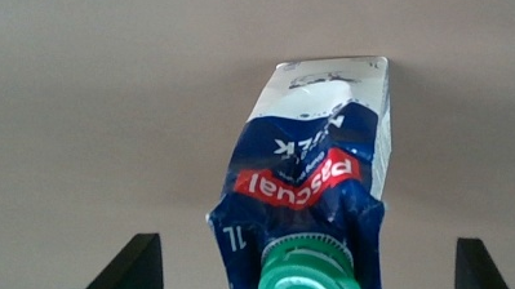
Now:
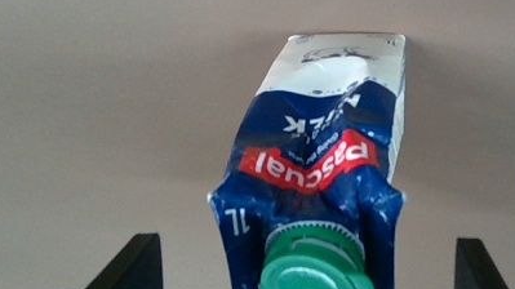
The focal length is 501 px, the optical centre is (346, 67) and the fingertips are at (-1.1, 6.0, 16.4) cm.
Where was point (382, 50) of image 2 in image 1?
[365, 73]
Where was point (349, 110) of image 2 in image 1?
[333, 130]
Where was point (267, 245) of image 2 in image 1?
[263, 258]
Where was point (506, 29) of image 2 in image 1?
[488, 45]
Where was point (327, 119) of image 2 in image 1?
[314, 140]
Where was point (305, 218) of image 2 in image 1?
[296, 231]
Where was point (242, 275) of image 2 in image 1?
[241, 288]
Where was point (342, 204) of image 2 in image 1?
[330, 216]
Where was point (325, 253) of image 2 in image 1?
[316, 262]
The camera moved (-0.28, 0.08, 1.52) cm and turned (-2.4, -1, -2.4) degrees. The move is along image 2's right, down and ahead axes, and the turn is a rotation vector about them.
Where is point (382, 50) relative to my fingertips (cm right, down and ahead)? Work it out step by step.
In image 1: (365, 73)
Lens distortion: small
With the camera's turn undone = (365, 73) rotated by (2.4, 1, 2.4) degrees = (374, 53)
Shift in x = 374 − 382 = -8 px, too small to triangulate
Depth by eye ≈ 27.0 cm
Right of the camera = (x − centre x) × depth ÷ focal length = (382 − 346) × 27.0 ÷ 501 = 1.9 cm
Down from the camera = (y − centre y) × depth ÷ focal length = (50 − 67) × 27.0 ÷ 501 = -0.9 cm
Offset = (right, down, depth) − fingertips = (1.9, -0.9, 27.0) − (-1.1, 6.0, 16.4) = (3.0, -6.9, 10.6) cm
Is that point where the fingertips would close? no
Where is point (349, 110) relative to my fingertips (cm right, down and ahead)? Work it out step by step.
In image 1: (333, 130)
Lens distortion: small
With the camera's turn undone = (333, 130) rotated by (2.4, 1, 2.4) degrees = (340, 108)
Shift in x = 340 − 349 = -9 px, too small to triangulate
Depth by eye ≈ 18.7 cm
Right of the camera = (x − centre x) × depth ÷ focal length = (349 − 346) × 18.7 ÷ 501 = 0.1 cm
Down from the camera = (y − centre y) × depth ÷ focal length = (110 − 67) × 18.7 ÷ 501 = 1.6 cm
Offset = (right, down, depth) − fingertips = (0.1, 1.6, 18.7) − (-1.1, 6.0, 16.4) = (1.2, -4.4, 2.3) cm
Is that point where the fingertips would close? no
